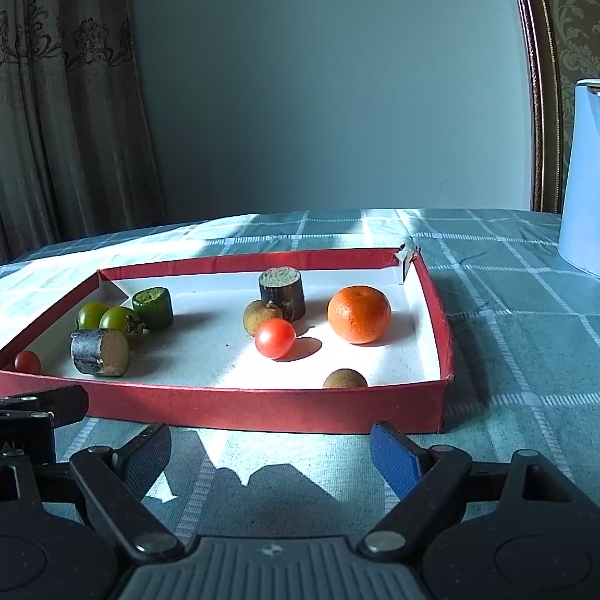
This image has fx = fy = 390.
(1) To grasp the orange mandarin, what opening width is needed in centimetres? Return JSON.
Solution: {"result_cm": 4}
(2) How far back from the lens is the orange mandarin in centimetres? Return JSON.
Solution: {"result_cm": 25}
(3) Is it the shallow red-walled tray or the small red tomato that's closer to the camera? Return JSON.
Solution: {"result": "shallow red-walled tray"}
